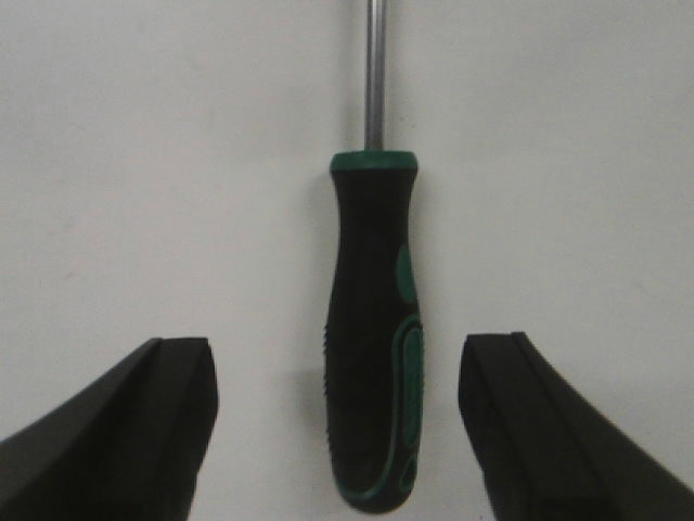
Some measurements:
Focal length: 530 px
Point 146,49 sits 0.177 metres from the camera.
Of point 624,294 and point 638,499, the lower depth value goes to point 638,499.
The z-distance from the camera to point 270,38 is 0.175 metres.
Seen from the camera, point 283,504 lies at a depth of 0.196 metres.
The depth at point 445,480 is 0.195 metres.
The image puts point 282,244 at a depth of 0.184 metres.
